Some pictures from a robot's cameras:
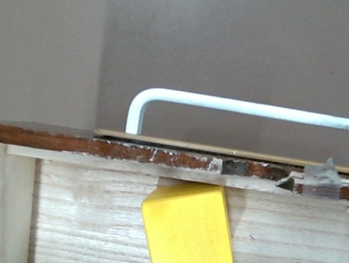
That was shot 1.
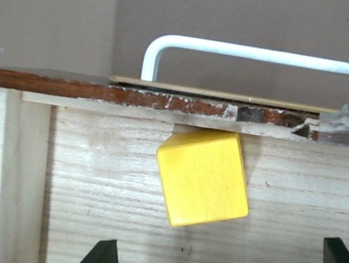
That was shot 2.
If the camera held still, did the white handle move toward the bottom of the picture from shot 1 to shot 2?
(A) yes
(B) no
(B)
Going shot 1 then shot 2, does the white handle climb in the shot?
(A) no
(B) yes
(B)
